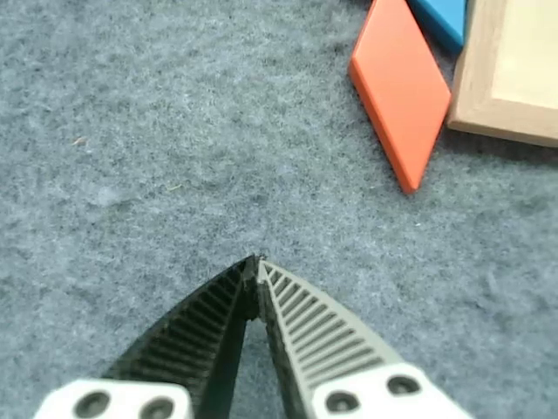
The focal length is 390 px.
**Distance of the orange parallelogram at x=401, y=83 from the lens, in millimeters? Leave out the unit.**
127

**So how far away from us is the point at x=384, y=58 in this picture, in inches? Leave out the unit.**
5.1

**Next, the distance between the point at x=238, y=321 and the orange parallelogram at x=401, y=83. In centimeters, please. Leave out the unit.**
8.9

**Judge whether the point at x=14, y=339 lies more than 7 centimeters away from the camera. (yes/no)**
Yes.

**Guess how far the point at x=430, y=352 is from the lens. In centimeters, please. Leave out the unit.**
12.6

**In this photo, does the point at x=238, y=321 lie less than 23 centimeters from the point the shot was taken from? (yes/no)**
Yes.

